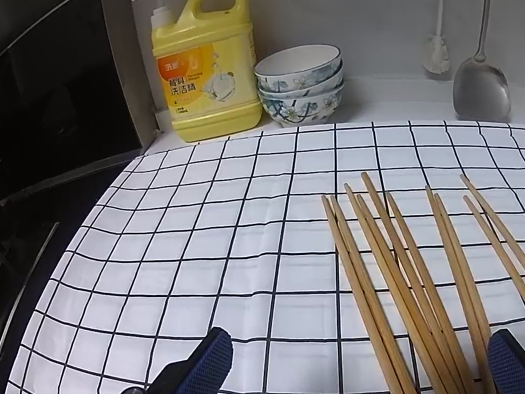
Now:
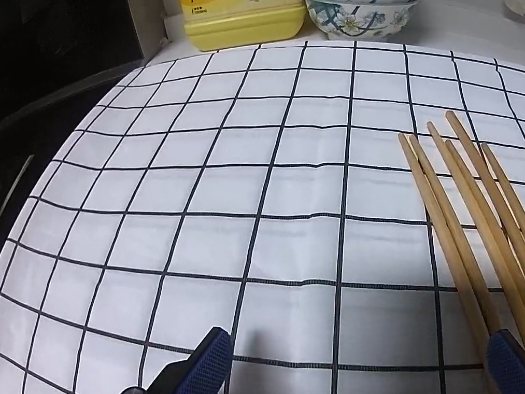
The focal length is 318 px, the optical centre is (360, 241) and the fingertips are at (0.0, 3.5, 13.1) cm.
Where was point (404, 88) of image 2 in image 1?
[332, 160]
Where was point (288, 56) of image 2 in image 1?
[249, 145]
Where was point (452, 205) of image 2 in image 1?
[354, 239]
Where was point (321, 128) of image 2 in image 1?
[270, 198]
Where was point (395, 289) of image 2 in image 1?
[310, 294]
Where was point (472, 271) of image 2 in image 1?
[363, 280]
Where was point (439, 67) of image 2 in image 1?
[361, 137]
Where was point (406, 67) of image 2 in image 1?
[334, 142]
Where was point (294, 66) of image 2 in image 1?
[253, 153]
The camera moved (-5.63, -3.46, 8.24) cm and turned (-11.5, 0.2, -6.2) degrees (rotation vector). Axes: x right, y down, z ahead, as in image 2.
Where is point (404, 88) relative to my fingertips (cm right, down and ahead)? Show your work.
Same point in image 1: (332, 160)
Lens distortion: too large to triangulate
Depth ≈ 24.3 cm
Right of the camera ≈ 3.7 cm
Down from the camera ≈ -12.8 cm
Offset = (right, down, depth) - fingertips = (3.7, -12.8, 24.3) - (0.0, 3.5, 13.1) = (3.7, -16.3, 11.2) cm
Between the fingers? no
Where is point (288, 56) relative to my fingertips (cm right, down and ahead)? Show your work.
Same point in image 1: (249, 145)
Lens distortion: large, but it has little effect on this depth
Without the rotation = (249, 145) rotated by (11.5, -0.2, 6.2) degrees = (253, 57)
Parallax in x = 253 - 288 = -35 px
Pixels from centre = 253 - 360 = -107 px
Depth = (focal length * move right - pixels from centre * move ahead) / parallax = (318 * (-5.63) - (-107) * 8.24) / (-35) = (-1790.34 - (-881.68)) / (-35) = -908.66 / (-35) = 26.0 cm
Right of the camera ≈ -6.8 cm
Down from the camera ≈ -17.6 cm
Offset = (right, down, depth) - fingertips = (-6.8, -17.6, 26.0) - (0.0, 3.5, 13.1) = (-6.8, -21.1, 12.9) cm
Between the fingers? no
